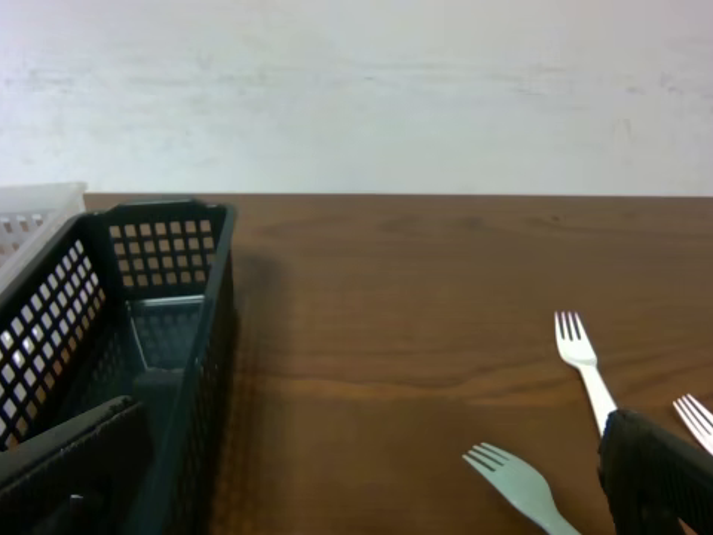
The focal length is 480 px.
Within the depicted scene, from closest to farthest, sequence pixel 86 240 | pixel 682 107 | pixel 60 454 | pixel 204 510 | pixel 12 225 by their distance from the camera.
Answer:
pixel 60 454, pixel 204 510, pixel 86 240, pixel 12 225, pixel 682 107

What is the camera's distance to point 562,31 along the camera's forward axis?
50.6 centimetres

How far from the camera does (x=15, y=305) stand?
29.9cm

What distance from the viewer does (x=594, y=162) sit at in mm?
578

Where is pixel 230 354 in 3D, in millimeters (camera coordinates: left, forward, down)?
(95, 370, 66)

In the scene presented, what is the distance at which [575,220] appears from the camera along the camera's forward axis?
54.1 centimetres

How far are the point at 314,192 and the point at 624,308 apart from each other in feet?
1.258

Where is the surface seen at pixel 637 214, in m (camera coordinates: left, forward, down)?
(-0.327, 0.546, -0.061)

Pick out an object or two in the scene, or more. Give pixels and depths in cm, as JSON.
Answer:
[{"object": "black basket", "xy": [124, 342], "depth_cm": 38.3}]

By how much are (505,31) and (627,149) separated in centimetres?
20.8

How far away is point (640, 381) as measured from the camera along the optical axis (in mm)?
328

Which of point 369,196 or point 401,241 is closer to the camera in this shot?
point 401,241

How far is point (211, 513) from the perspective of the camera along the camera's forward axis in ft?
0.864

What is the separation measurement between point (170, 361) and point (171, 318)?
0.055 metres

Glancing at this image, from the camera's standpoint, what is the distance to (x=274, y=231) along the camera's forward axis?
0.545 meters

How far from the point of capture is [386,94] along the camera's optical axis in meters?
0.553

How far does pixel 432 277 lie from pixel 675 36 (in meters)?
0.375

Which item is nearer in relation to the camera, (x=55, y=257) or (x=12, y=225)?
(x=55, y=257)
